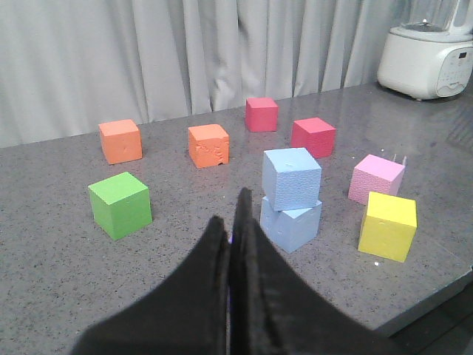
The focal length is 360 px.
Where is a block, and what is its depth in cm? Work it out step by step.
Pixel: (120, 196)
Endpoints: (111, 177), (132, 232)
Apparent size = √((132 − 111)² + (232 − 177)²) = 59 px
Real size ≈ 8.5 cm
Distance = focal length × real size ÷ apparent size = 360 × 8.5 ÷ 59 = 51.9 cm
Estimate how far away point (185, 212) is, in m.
0.560
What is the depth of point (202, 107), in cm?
90.3
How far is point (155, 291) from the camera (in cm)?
7.4
